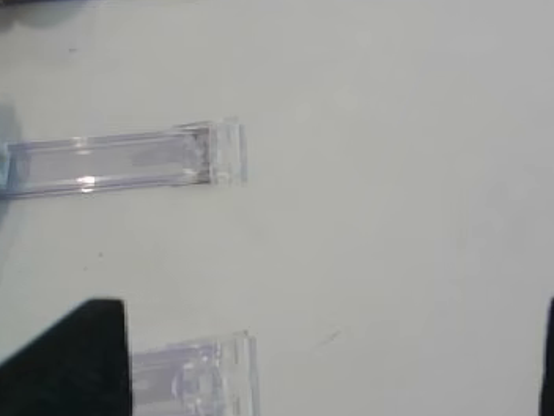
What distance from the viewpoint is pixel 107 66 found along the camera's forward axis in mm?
412

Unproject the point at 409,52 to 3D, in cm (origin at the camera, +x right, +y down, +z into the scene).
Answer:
(7.3, -8.6, 41.8)

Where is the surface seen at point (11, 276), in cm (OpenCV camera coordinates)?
(-11.1, 2.9, 33.6)

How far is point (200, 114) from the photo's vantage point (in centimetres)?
39.2

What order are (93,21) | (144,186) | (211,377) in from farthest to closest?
(93,21), (144,186), (211,377)

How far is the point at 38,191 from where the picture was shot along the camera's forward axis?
1.189 feet

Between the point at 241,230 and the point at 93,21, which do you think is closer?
the point at 241,230

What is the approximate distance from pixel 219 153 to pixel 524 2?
8.22 inches

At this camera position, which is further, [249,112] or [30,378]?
[249,112]

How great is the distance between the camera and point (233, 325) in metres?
0.32

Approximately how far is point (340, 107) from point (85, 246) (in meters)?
0.14

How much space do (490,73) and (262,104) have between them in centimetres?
12.6

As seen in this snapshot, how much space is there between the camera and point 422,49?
0.42 meters

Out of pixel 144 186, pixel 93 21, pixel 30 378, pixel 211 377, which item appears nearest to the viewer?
pixel 30 378

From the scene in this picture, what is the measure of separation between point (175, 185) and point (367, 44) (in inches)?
5.47

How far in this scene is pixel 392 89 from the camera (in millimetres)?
401

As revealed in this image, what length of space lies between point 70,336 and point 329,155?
27.8 cm

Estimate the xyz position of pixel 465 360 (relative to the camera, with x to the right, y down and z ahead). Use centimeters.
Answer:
(7.6, 6.2, 30.8)

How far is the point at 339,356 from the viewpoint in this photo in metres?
0.31

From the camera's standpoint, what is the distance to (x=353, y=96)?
399mm

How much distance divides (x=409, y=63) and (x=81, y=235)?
0.635 ft

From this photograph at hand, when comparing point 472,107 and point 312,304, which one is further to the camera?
point 472,107

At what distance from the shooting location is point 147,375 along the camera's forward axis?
12.11 inches
